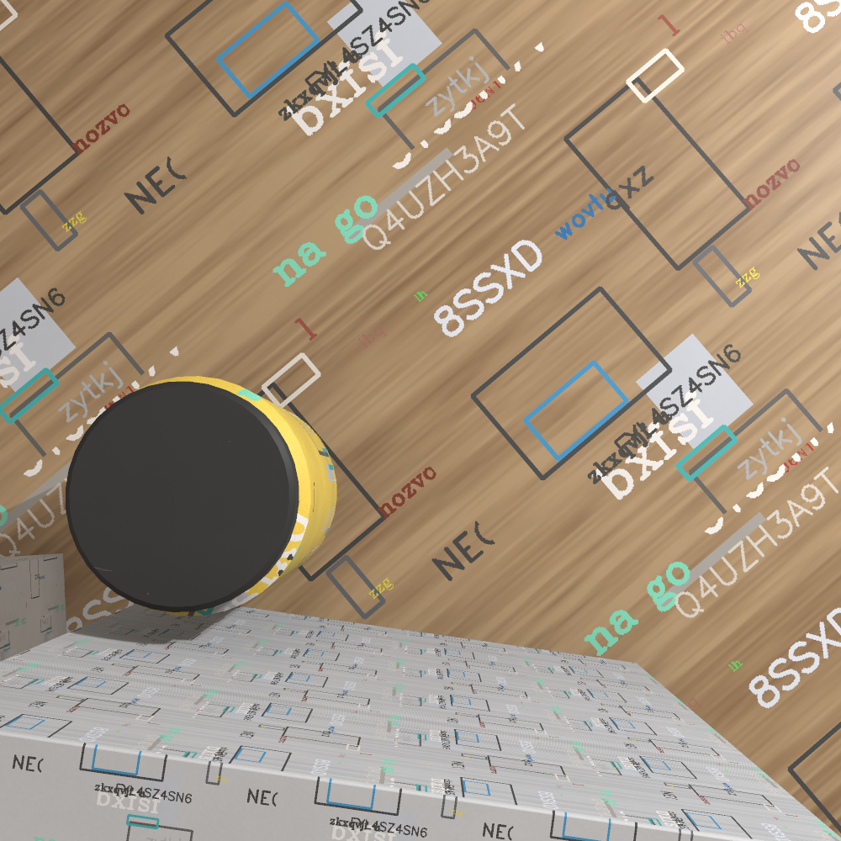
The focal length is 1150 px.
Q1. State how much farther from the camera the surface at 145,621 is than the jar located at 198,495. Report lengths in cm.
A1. Looks like 6.2 cm.

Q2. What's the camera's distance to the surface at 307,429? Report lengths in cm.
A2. 49.8 cm.

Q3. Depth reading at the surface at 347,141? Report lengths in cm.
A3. Close to 54.8 cm.

